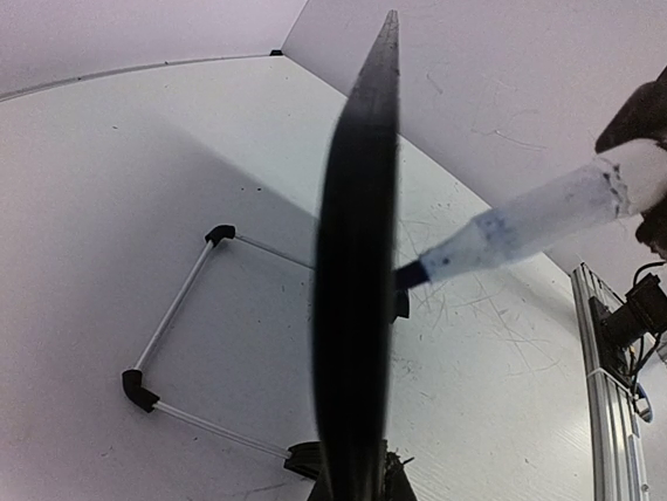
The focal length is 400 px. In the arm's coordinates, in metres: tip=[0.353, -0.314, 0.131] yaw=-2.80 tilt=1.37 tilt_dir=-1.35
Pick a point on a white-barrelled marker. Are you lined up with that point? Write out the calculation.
White-barrelled marker: pixel (527, 219)
Going straight down, the gripper lands at: (366, 466)
Error right in the image ≈ -0.018 m (measured in the arm's xy plane; from this camera angle, the point appears right of the landing spot)
Error up in the image ≈ -0.001 m
Image right, in the arm's axes = (cos(yaw), sin(yaw)) = (cos(-2.80), sin(-2.80)) = (-0.942, -0.335)
Image up, in the arm's axes = (-sin(yaw), cos(yaw)) = (0.335, -0.942)
Move = error right · image right + error up · image up = -0.018 · (-0.942, -0.335) + (-0.001) · (0.335, -0.942) = (0.017, 0.007) m
Goal = tip + move = (0.353, -0.314) + (0.017, 0.007) = (0.370, -0.307) m
Distance to move = √(0.017² + 0.007²) = 0.018 m
Lined up (within 0.02 m)? 0.018 < 0.02, so yes
